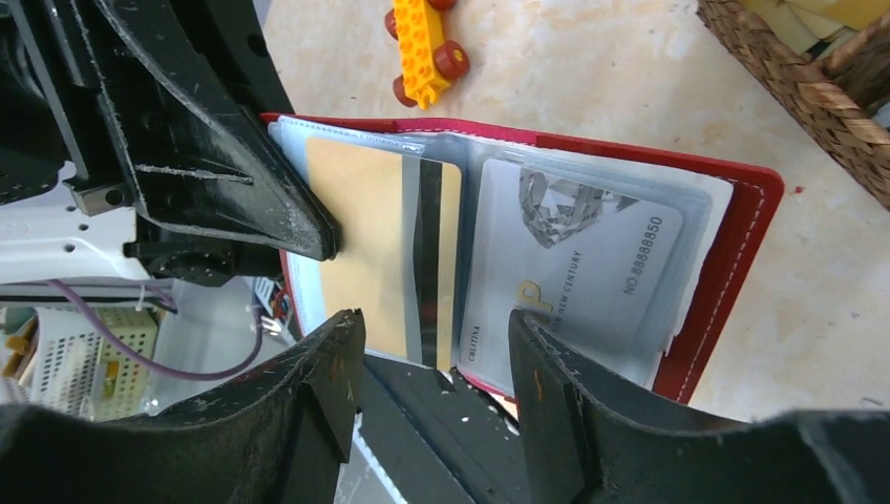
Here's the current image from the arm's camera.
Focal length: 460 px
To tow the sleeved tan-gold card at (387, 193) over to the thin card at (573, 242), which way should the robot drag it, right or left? right
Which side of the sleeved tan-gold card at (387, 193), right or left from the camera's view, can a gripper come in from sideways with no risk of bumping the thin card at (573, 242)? left
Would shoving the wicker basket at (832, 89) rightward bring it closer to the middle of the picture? no
